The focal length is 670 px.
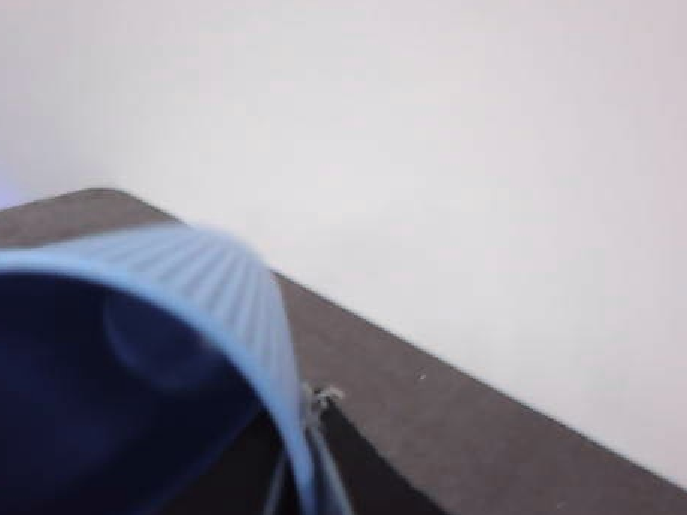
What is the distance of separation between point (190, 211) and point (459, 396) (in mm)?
506

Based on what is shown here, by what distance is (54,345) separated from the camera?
17.0 cm

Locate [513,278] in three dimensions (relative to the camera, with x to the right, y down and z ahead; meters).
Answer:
(0.204, 0.026, 0.825)

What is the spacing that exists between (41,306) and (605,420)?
2.589ft

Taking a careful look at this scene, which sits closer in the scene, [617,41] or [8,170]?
[617,41]

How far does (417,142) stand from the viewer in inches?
32.54

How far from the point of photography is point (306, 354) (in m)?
0.81

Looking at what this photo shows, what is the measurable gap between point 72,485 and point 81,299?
0.158 ft

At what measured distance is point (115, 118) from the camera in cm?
103.8

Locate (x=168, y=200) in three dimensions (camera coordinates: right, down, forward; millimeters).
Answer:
(-278, -90, 1057)

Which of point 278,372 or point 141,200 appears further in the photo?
point 141,200

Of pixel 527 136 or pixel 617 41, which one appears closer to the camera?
pixel 617 41

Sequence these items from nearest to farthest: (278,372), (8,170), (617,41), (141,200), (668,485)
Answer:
(278,372)
(617,41)
(668,485)
(141,200)
(8,170)

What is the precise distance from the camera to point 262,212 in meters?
0.99

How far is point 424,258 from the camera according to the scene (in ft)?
2.89

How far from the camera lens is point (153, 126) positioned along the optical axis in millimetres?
1013

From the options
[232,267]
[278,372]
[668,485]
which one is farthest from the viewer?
[668,485]

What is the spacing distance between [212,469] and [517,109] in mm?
713

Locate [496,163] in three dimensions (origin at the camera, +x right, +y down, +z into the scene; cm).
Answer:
(17.4, -10.7, 78.4)

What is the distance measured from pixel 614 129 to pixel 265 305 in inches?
24.50

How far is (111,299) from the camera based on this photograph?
0.19 metres

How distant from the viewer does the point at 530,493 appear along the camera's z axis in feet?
2.29

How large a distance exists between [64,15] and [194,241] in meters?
0.95
